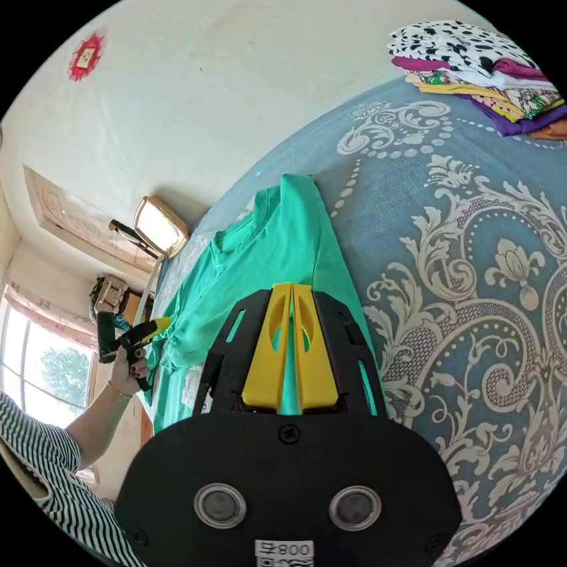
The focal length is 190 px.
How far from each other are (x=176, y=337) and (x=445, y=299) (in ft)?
2.052

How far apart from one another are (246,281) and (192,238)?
0.927m

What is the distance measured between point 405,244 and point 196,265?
705mm

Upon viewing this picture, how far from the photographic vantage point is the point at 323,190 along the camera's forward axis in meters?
0.350

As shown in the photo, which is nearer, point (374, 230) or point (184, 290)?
point (374, 230)

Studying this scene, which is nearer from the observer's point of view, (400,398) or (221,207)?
(400,398)

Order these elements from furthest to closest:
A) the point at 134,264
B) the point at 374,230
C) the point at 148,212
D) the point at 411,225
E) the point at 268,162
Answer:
the point at 134,264 > the point at 148,212 > the point at 268,162 > the point at 374,230 > the point at 411,225

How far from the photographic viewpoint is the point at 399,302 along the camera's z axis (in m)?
0.171

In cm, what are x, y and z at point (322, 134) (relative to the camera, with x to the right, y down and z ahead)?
(11.9, -47.1, 47.4)

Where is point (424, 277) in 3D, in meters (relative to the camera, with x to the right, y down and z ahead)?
(0.146, -0.007, 0.160)

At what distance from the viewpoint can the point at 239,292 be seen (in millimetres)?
396

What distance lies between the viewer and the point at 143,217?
43.83 inches

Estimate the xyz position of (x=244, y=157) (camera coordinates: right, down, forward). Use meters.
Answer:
(-0.203, -0.637, 0.813)

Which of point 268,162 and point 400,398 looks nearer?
point 400,398

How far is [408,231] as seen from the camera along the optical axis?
0.622 ft

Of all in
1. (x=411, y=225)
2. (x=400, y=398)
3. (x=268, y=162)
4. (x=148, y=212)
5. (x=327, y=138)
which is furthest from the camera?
(x=148, y=212)

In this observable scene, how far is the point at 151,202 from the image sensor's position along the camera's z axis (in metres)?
0.994

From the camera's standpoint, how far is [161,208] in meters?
1.043

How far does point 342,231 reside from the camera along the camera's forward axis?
0.270 metres

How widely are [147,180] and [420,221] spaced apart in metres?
1.420

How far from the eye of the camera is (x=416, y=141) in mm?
225

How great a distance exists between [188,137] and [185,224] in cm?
61.0

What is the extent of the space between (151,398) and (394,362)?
0.990 metres
